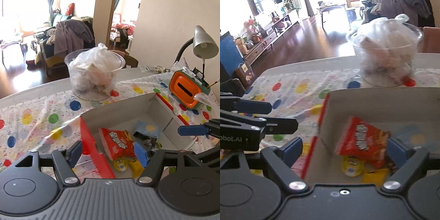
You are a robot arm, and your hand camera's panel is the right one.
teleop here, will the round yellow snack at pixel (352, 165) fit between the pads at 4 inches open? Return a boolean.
True
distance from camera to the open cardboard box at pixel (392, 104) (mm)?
Around 358 millimeters.
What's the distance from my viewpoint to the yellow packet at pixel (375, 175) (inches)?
That's 11.3 inches.
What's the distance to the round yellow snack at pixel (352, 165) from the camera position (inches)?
About 12.5 inches from the camera.
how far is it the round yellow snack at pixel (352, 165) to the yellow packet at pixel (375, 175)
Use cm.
Somewhere around 5.4 centimeters.
